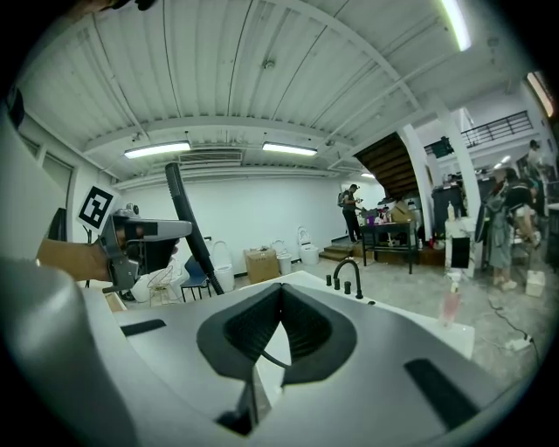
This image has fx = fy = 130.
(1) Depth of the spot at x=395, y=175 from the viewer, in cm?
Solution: Approximately 301.8 cm.
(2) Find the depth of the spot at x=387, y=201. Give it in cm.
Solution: Approximately 292.3 cm.
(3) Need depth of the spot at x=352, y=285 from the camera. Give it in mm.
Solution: Approximately 1807 mm.
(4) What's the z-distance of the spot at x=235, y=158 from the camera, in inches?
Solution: Approximately 97.6 in.
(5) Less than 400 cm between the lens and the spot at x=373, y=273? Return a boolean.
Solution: True
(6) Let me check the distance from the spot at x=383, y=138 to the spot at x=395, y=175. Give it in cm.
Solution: Approximately 134.9 cm.
